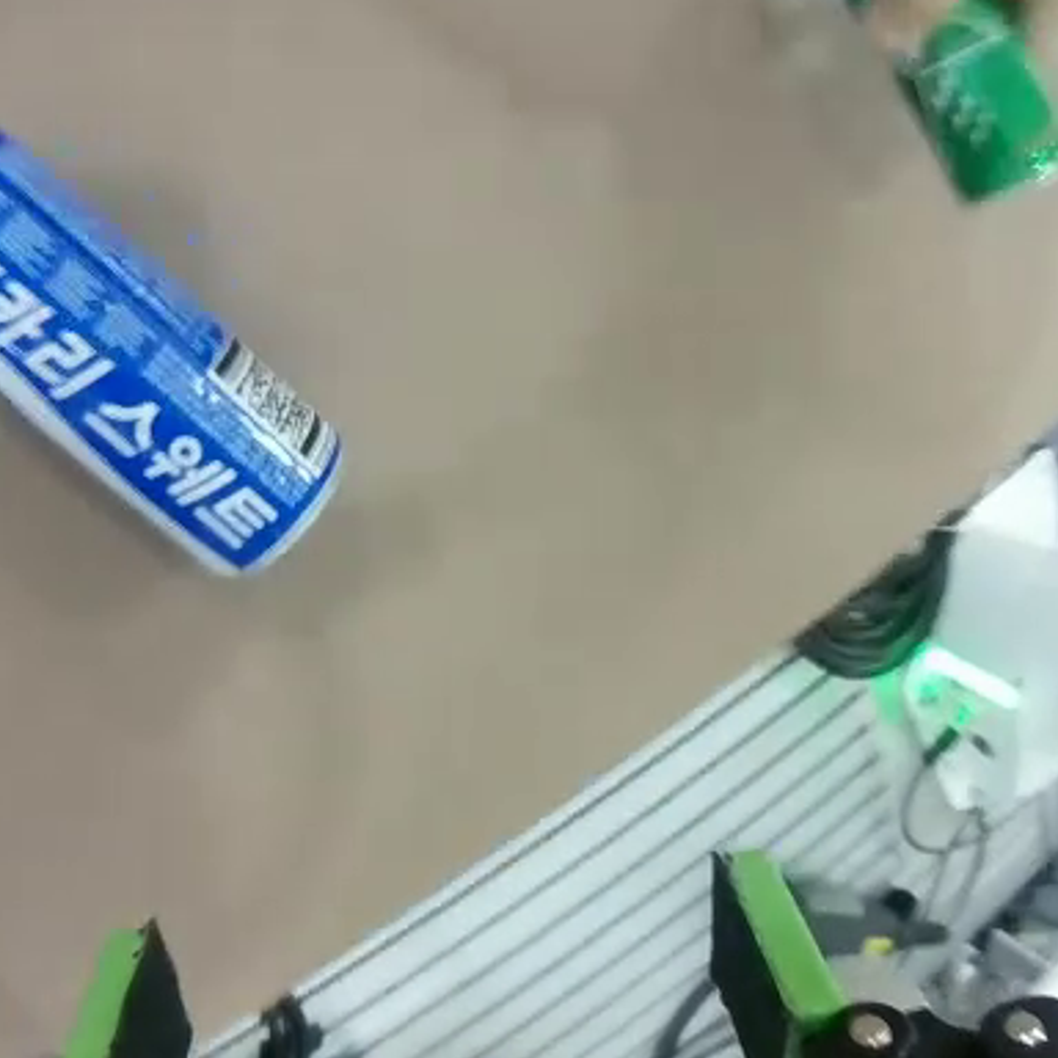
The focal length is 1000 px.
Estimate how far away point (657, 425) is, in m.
0.352
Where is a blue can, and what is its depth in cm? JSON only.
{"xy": [1, 260], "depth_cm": 21.2}
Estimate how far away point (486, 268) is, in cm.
31.1
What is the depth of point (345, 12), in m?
0.271
